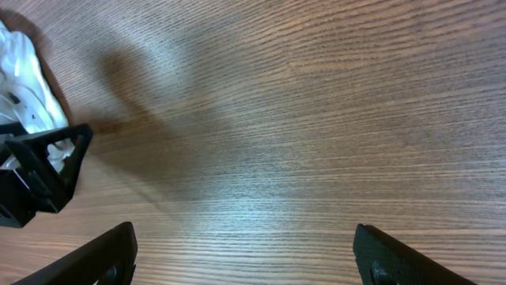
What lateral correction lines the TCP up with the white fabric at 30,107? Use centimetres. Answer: left by 24.2 centimetres
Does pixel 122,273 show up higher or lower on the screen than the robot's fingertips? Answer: lower
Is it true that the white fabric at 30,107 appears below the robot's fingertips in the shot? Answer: no
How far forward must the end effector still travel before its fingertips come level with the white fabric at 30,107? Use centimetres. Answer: 19.4 centimetres
